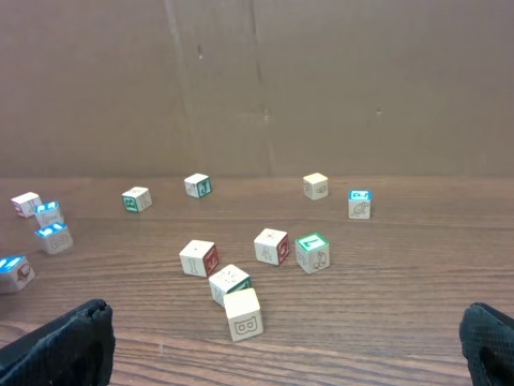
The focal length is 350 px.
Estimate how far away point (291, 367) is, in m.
0.29
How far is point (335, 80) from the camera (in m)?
0.56
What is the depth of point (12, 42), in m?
0.64
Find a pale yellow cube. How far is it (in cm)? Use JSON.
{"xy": [242, 312], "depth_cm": 30.6}
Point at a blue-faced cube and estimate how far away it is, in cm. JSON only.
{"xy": [360, 202], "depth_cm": 47.7}
